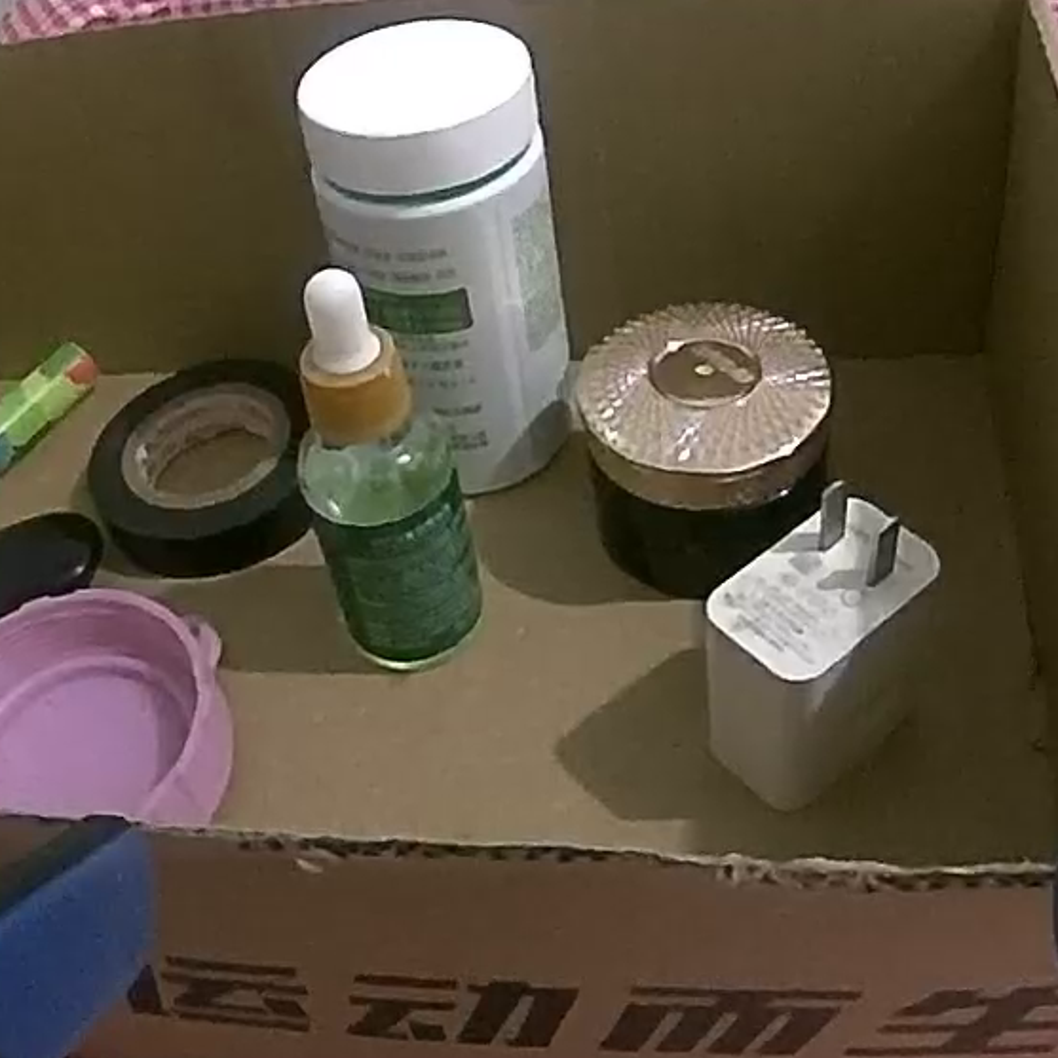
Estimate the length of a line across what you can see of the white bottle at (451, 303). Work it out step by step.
Physical size: about 10.9 cm
Opposite edges: (403, 24), (484, 494)
Size in the image = sqrt((484 - 403)^2 + (494 - 24)^2) = 477 px
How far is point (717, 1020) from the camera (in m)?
0.201
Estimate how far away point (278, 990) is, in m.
0.206
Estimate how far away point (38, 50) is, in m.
0.314
